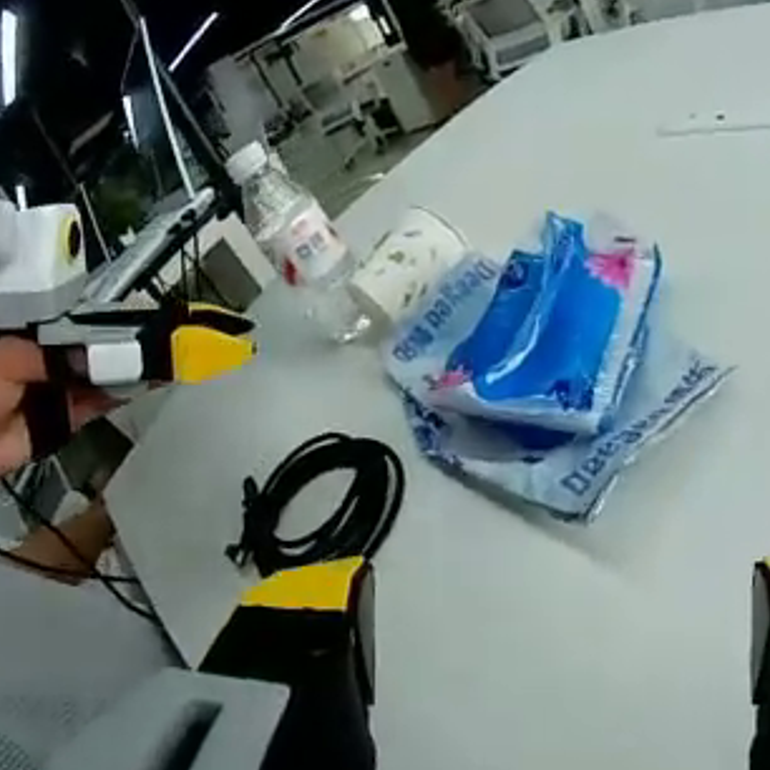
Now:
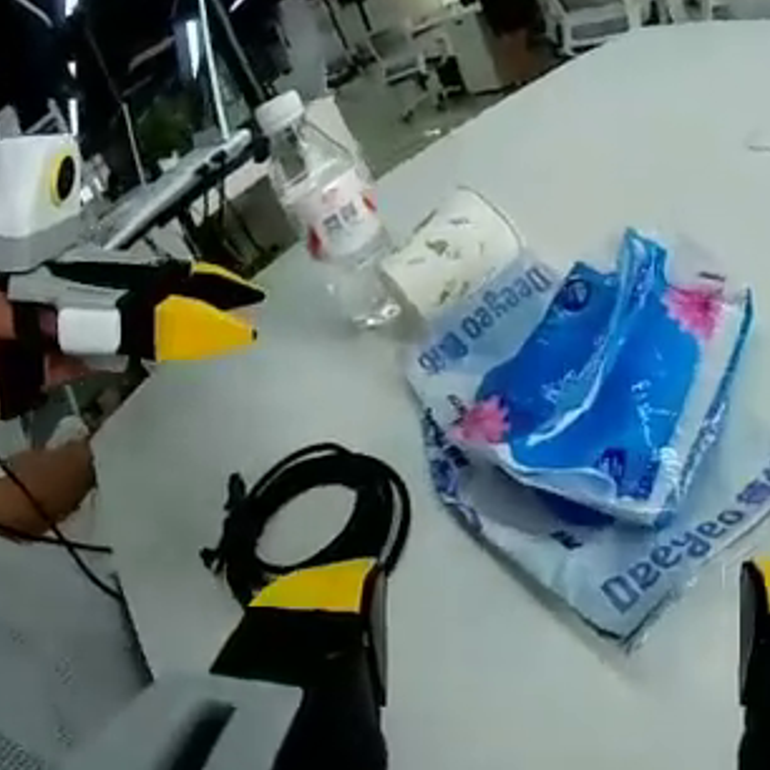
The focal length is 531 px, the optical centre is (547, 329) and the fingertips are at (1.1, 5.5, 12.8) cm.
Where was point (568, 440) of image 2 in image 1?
[521, 376]
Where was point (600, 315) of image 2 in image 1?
[535, 284]
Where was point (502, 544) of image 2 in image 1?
[480, 473]
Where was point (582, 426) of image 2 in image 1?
[531, 365]
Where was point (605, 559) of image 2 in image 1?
[562, 464]
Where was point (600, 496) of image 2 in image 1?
[549, 412]
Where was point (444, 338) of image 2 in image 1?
[412, 331]
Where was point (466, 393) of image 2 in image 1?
[437, 371]
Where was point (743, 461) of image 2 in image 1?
[666, 374]
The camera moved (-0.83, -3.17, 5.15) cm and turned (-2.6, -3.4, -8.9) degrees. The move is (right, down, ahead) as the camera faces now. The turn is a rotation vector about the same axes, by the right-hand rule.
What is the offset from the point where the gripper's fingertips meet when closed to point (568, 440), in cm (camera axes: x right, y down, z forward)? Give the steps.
Match in image 1: (521, 376)
Lens distortion: small
Without the rotation = (521, 376) rotated by (2.6, 3.4, 8.9) degrees = (547, 350)
Shift in y = 350 - 440 = -90 px
Pixels from centre = 350 - 329 = 21 px
Depth = (focal length × move down - pixels from centre × move ahead) / shift = (531 × (-3.17) - 21 × 5.15) / (-90) = (-1683.27 - 108.15) / (-90) = -1791.42 / (-90) = 19.9 cm
Right of the camera = (x - centre x) × depth / focal length = (568 - 547) × 19.9 / 531 = 0.8 cm
Down from the camera = (y - centre y) × depth / focal length = (440 - 329) × 19.9 / 531 = 4.2 cm
Offset = (right, down, depth) - fingertips = (0.8, 4.2, 19.9) - (1.1, 5.5, 12.8) = (-0.3, -1.3, 7.1) cm
If I closed now, would that point be between the fingertips? no
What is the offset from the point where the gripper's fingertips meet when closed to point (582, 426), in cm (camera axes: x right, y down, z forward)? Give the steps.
Match in image 1: (531, 365)
Lens distortion: small
Without the rotation = (531, 365) rotated by (2.6, 3.4, 8.9) degrees = (559, 340)
Shift in y = 340 - 426 = -86 px
Pixels from centre = 340 - 329 = 11 px
Depth = (focal length × move down - pixels from centre × move ahead) / shift = (531 × (-3.17) - 11 × 5.15) / (-86) = (-1683.27 - 56.65) / (-86) = -1739.92 / (-86) = 20.2 cm
Right of the camera = (x - centre x) × depth / focal length = (582 - 547) × 20.2 / 531 = 1.3 cm
Down from the camera = (y - centre y) × depth / focal length = (426 - 329) × 20.2 / 531 = 3.7 cm
Offset = (right, down, depth) - fingertips = (1.3, 3.7, 20.2) - (1.1, 5.5, 12.8) = (0.2, -1.8, 7.4) cm
If I closed now, would that point be between the fingertips? no
